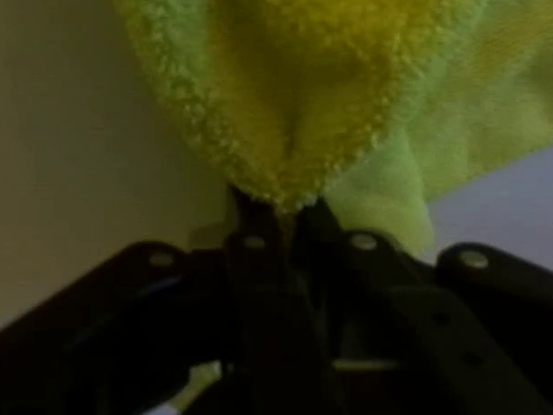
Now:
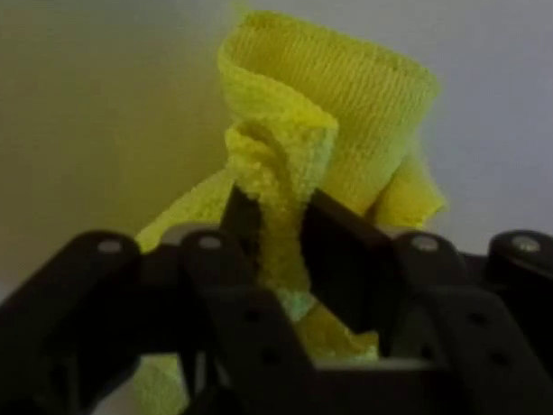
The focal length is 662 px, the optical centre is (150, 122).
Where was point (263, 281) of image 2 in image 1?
on the gripper
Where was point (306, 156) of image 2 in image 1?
moved
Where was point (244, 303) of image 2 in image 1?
on the gripper
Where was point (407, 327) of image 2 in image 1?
on the gripper
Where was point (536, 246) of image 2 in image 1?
on the gripper
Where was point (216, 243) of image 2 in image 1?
on the gripper
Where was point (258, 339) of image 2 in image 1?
on the gripper
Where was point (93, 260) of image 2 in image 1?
on the gripper
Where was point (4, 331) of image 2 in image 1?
on the gripper
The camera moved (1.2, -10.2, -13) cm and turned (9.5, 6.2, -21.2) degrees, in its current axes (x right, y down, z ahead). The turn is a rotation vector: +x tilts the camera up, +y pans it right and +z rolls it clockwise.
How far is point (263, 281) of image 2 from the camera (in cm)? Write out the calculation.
In image 1: it moves with the camera, so can't triangulate
Depth ≈ 15.5 cm
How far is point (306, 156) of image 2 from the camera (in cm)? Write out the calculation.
In image 1: it moved, so can't triangulate
Depth ≈ 15.0 cm
